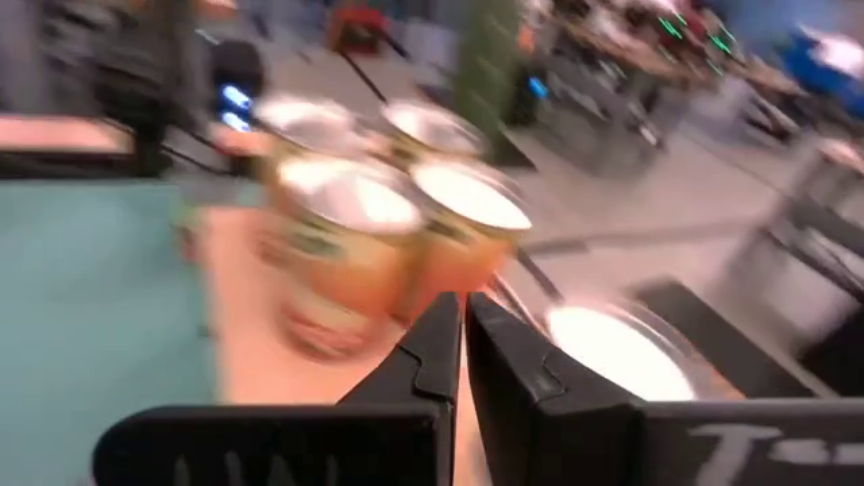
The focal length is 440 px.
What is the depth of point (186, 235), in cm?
45.9
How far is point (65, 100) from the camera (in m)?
2.15
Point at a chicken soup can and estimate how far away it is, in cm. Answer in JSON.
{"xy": [353, 228], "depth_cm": 19.8}
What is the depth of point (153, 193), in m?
0.54
